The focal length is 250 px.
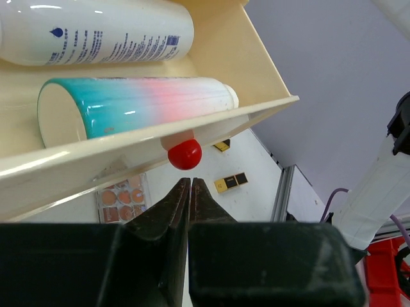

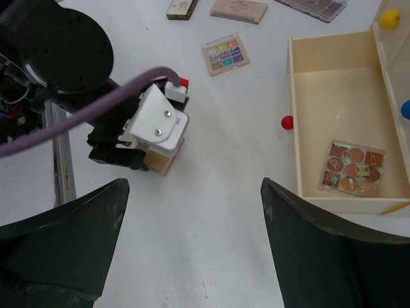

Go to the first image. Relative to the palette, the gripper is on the right.
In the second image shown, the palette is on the right.
